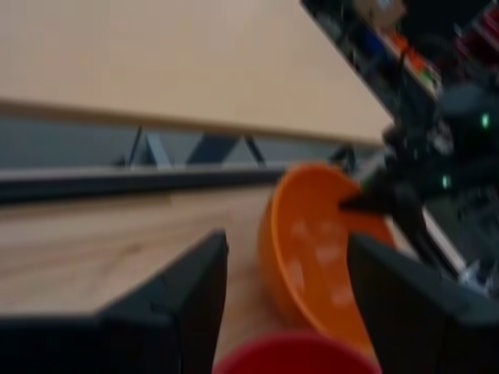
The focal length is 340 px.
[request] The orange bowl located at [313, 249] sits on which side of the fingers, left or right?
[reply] right
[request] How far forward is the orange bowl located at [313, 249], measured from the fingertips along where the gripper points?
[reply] 31.1 cm
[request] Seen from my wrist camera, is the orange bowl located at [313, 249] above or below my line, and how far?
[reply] 18.0 cm down
